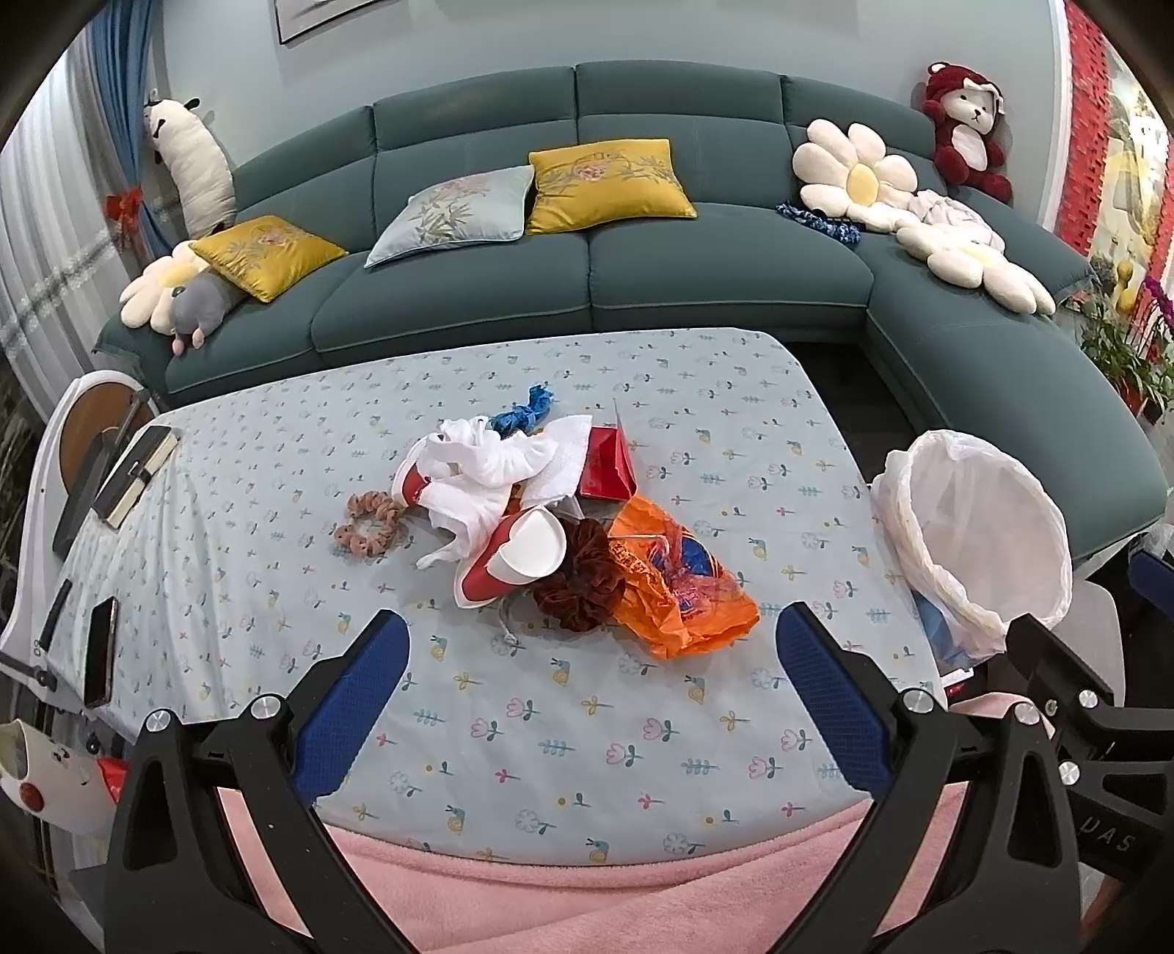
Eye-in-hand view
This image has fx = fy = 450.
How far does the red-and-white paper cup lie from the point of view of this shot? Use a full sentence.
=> The red-and-white paper cup has a depth from the camera of 0.283 metres.
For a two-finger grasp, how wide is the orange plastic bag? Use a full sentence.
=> To grasp the orange plastic bag, the gripper must open about 0.085 metres.
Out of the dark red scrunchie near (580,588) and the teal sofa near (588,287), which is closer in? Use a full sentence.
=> Between the dark red scrunchie near (580,588) and the teal sofa, the lens is nearest to the dark red scrunchie.
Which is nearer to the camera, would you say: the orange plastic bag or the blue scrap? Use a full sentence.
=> Of the orange plastic bag and the blue scrap, the camera is closer to the orange plastic bag.
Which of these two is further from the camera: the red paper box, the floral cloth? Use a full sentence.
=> Looking at the red paper box and the floral cloth, the one further back is the red paper box.
